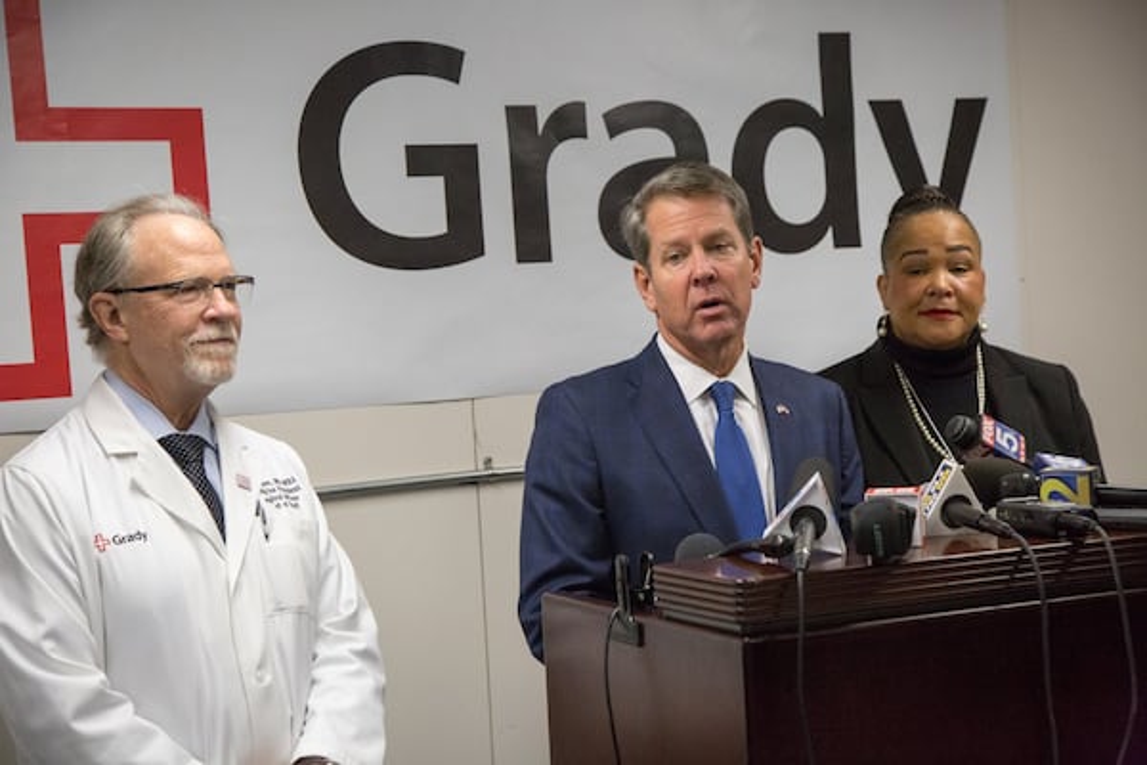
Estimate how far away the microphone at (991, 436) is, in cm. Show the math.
Opposite edges: (944, 431), (1027, 448)
True size across the view ≈ 15.7 cm
Size in the image = √((1027 - 944)² + (448 - 431)²) = 85 px
Focal length ≈ 1490 px
Distance = focal length · true size / size in the image = 1490 · 15.7 / 85 = 275.2 cm
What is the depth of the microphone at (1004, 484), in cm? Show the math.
Opposite edges: (968, 482), (1038, 482)
True size across the view ≈ 10.8 cm
Size in the image = 1038 - 968 = 70 px
Distance = focal length · true size / size in the image = 1490 · 10.8 / 70 = 229.9 cm
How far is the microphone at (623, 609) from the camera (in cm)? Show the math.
Opposite edges: (626, 556), (621, 642)
True size across the view ≈ 11.6 cm
Size in the image = √((626 - 621)² + (642 - 556)²) = 86 px
Distance = focal length · true size / size in the image = 1490 · 11.6 / 86 = 201.0 cm
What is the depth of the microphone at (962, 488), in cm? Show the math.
Opposite edges: (991, 456), (925, 537)
True size across the view ≈ 14.9 cm
Size in the image = √((991 - 925)² + (537 - 456)²) = 104 px
Distance = focal length · true size / size in the image = 1490 · 14.9 / 104 = 213.5 cm
